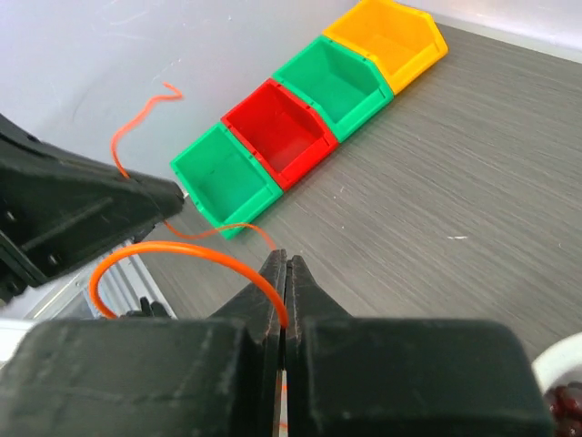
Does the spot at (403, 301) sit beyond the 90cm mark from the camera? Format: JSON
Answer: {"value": false}
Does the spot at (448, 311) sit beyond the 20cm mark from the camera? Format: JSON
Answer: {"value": true}
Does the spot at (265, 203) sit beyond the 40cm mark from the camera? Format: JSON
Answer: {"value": true}
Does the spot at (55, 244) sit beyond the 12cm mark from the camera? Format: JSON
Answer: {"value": true}
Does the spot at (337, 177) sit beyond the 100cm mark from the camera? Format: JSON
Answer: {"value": false}
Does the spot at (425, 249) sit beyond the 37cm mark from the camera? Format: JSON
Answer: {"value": true}
